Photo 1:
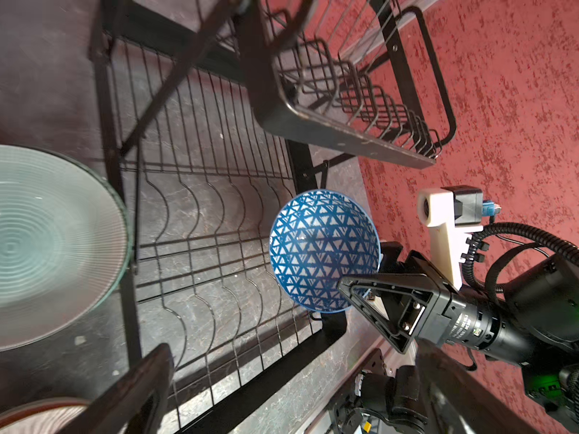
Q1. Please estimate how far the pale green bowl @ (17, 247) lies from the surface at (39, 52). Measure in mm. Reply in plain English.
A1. 195 mm

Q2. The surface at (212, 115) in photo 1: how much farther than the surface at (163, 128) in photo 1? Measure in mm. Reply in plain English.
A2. The surface at (212, 115) in photo 1 is 58 mm farther back.

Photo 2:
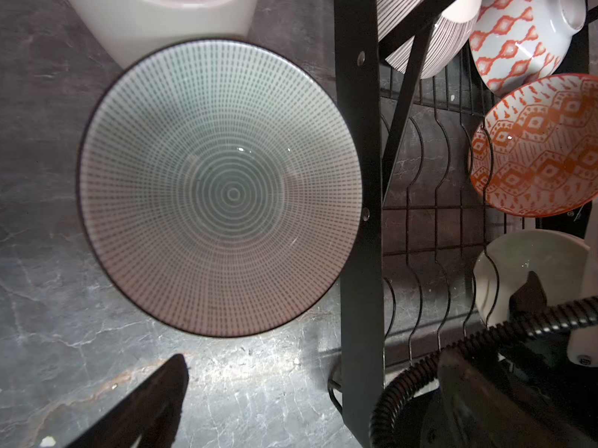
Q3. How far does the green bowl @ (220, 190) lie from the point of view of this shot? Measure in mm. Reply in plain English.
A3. 149 mm, roughly.

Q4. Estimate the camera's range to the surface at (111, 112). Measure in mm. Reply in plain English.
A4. I'd say 89 mm.

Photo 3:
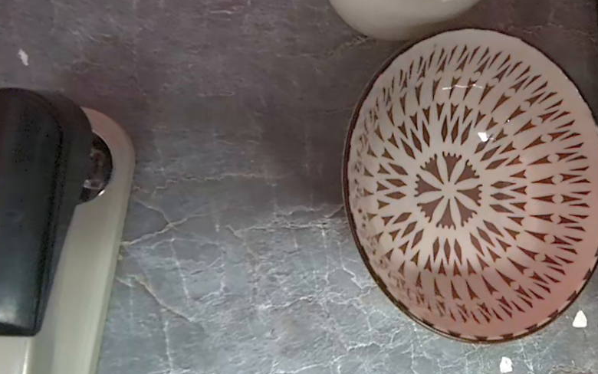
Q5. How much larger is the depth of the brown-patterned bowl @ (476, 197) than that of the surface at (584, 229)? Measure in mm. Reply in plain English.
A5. 35 mm.

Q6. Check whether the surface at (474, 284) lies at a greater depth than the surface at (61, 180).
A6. Yes.

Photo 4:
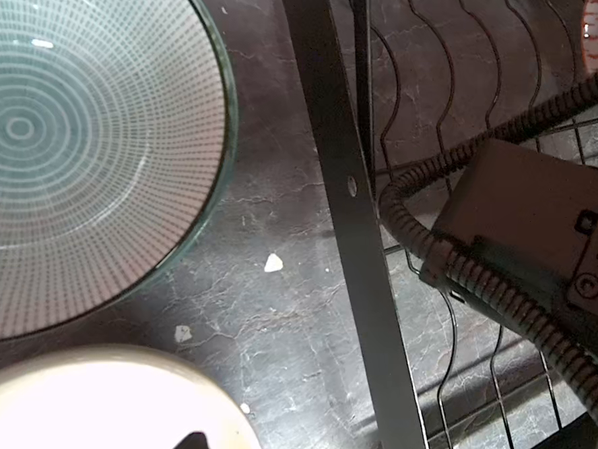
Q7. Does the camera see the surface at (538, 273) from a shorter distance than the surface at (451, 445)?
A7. Yes.

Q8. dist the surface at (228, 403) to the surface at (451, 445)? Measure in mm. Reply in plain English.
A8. It's about 146 mm.

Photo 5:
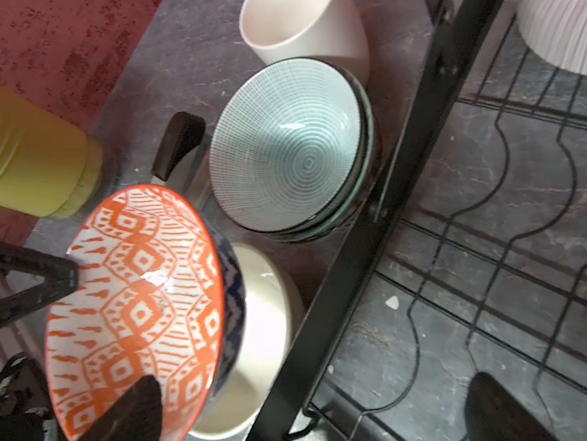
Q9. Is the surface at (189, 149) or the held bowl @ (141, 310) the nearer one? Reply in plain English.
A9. Looks like the held bowl @ (141, 310).

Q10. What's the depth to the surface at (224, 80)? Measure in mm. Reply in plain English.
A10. 426 mm or so.

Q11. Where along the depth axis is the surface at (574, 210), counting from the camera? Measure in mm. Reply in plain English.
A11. The surface at (574, 210) sits about 216 mm away.

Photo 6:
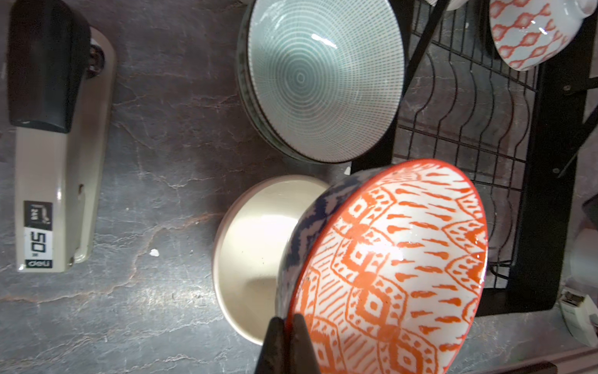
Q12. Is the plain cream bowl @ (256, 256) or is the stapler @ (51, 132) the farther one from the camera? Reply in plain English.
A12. The plain cream bowl is deeper.

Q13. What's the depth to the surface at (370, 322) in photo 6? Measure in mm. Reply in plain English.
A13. It's about 153 mm away.

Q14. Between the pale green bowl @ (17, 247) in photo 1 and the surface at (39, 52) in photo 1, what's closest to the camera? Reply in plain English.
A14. Going with the pale green bowl @ (17, 247) in photo 1.

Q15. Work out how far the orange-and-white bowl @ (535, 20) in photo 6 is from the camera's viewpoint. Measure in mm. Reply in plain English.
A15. Around 285 mm.

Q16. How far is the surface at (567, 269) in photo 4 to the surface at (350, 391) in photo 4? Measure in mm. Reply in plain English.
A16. Looks like 161 mm.

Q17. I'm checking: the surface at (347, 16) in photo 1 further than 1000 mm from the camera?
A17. No.

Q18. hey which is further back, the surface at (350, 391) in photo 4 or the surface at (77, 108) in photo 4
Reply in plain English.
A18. The surface at (350, 391) in photo 4 is deeper.

